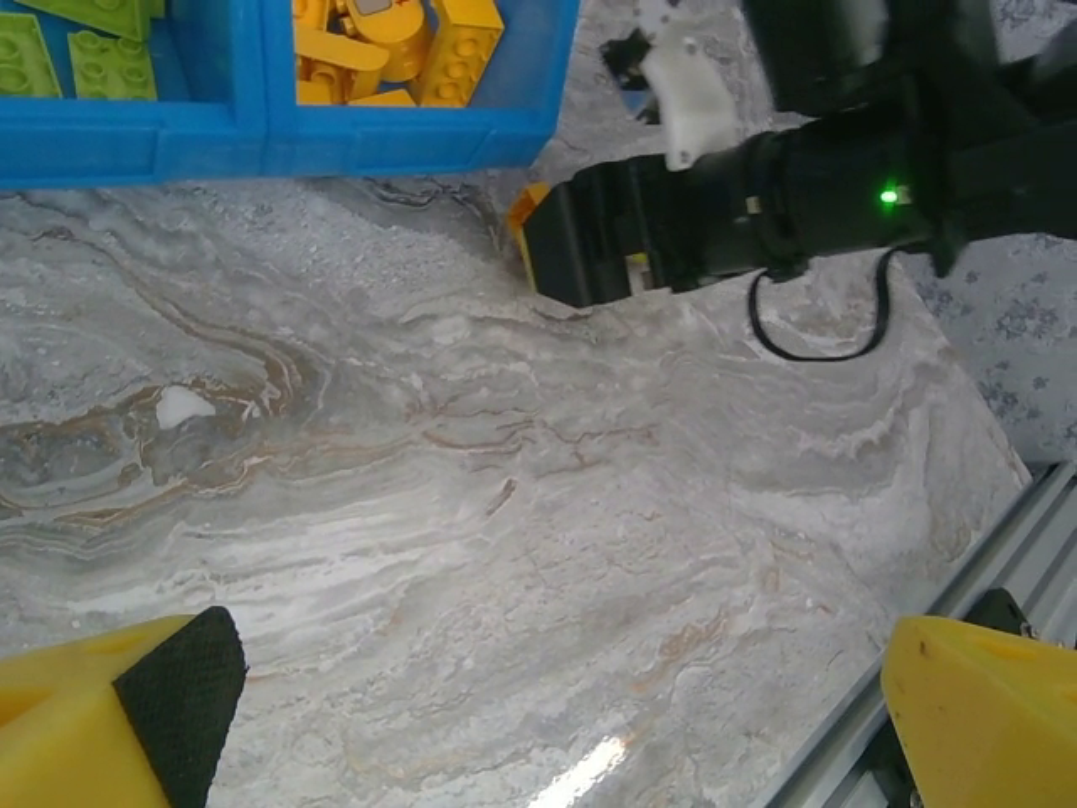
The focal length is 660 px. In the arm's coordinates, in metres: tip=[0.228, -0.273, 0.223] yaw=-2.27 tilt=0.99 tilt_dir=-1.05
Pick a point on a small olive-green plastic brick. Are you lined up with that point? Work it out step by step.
Small olive-green plastic brick: at (113, 68)
Spot straight below the gripper: (312, 701)
Error right in the image ~ -0.133 m
Error up in the image ~ 0.262 m
Image right, in the arm's axes = (cos(yaw), sin(yaw)) = (cos(-2.27), sin(-2.27)) = (-0.644, -0.765)
Image up, in the arm's axes = (-sin(yaw), cos(yaw)) = (0.765, -0.644)
Move = error right * image right + error up * image up = -0.133 * (-0.644, -0.765) + 0.262 * (0.765, -0.644) = (0.286, -0.067) m
Target = tip + move = (0.228, -0.273) + (0.286, -0.067) = (0.514, -0.340) m
Distance to move = sqrt(0.286**2 + (-0.067)**2) = 0.294 m
Lined up (within 0.02 m)? 0.294 >= 0.02, so no
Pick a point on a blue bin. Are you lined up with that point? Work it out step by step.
Blue bin: at (204, 130)
Spot straight below the gripper: (312, 701)
Error right in the image ~ -0.084 m
Error up in the image ~ 0.207 m
Image right, in the arm's axes = (cos(yaw), sin(yaw)) = (cos(-2.27), sin(-2.27)) = (-0.644, -0.765)
Image up, in the arm's axes = (-sin(yaw), cos(yaw)) = (0.765, -0.644)
Move = error right * image right + error up * image up = -0.084 * (-0.644, -0.765) + 0.207 * (0.765, -0.644) = (0.212, -0.069) m
Target = tip + move = (0.228, -0.273) + (0.212, -0.069) = (0.440, -0.342) m
Distance to move = sqrt(0.212**2 + (-0.069)**2) = 0.223 m
Lined up (within 0.02 m)? 0.223 >= 0.02, so no
